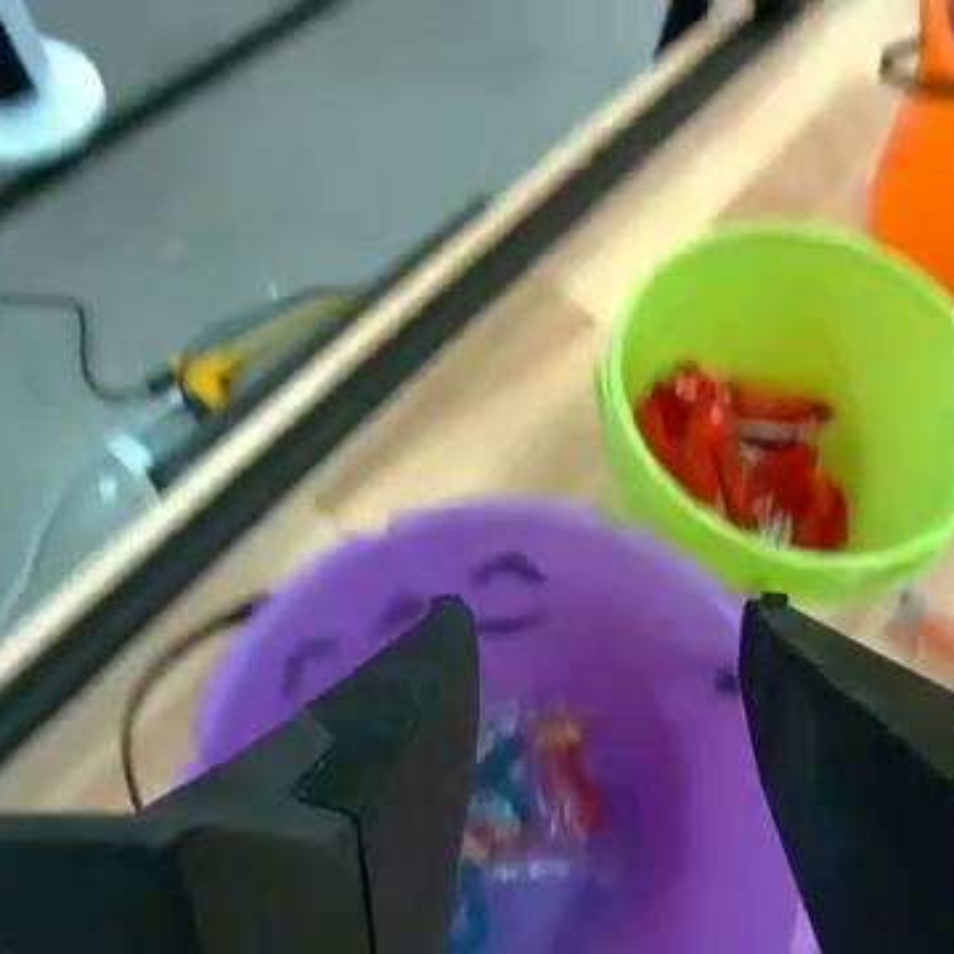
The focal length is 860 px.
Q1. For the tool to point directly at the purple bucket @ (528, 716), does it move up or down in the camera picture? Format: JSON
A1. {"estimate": "down"}

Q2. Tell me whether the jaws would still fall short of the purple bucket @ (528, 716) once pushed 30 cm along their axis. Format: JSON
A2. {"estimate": false}

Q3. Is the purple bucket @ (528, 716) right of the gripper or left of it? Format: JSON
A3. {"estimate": "left"}

